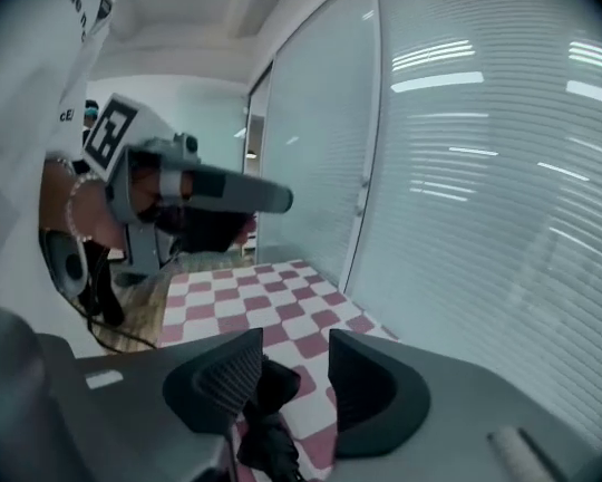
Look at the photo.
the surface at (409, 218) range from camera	43.5 centimetres
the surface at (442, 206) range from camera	35.6 centimetres
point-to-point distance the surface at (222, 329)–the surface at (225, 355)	41.9 centimetres
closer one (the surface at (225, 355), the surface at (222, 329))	The surface at (225, 355)
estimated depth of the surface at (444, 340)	32.1 centimetres
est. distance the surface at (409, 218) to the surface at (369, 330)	34.6 centimetres
